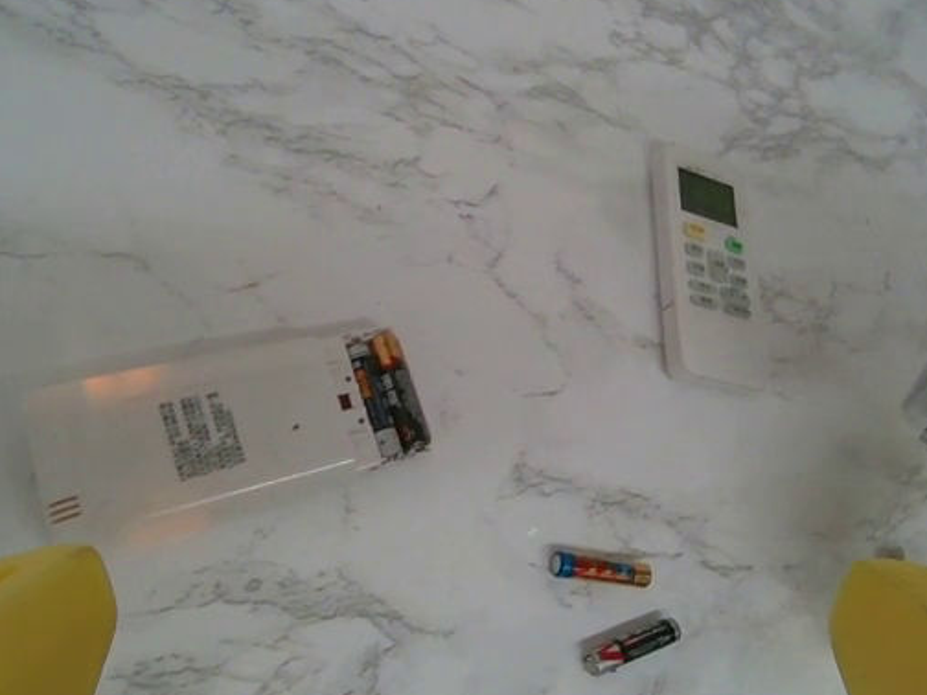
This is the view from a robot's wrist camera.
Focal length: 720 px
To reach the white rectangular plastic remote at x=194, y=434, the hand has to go left.
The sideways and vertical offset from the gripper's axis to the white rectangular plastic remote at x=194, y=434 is 3 inches left and 2 inches down.
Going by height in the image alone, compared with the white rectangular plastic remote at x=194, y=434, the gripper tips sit lower.
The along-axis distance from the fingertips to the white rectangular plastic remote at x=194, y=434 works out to 5 inches.
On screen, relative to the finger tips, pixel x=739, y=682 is lower.
